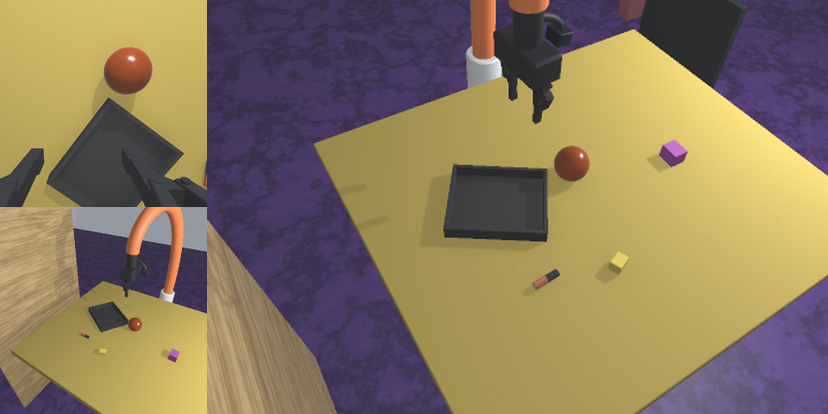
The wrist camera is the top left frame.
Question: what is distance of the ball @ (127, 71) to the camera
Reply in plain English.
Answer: Roughly 21.1 cm from the viewpoint.

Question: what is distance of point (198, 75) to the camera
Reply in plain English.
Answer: Roughly 30.1 cm from the viewpoint.

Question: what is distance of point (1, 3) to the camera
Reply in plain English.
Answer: Roughly 23.7 cm from the viewpoint.

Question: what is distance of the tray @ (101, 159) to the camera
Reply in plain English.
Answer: Roughly 29.7 cm from the viewpoint.

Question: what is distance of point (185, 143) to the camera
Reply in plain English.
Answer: Roughly 31.8 cm from the viewpoint.

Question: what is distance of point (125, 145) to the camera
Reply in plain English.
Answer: Roughly 29.9 cm from the viewpoint.

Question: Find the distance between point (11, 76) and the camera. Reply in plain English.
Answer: I'd estimate 25.5 cm.

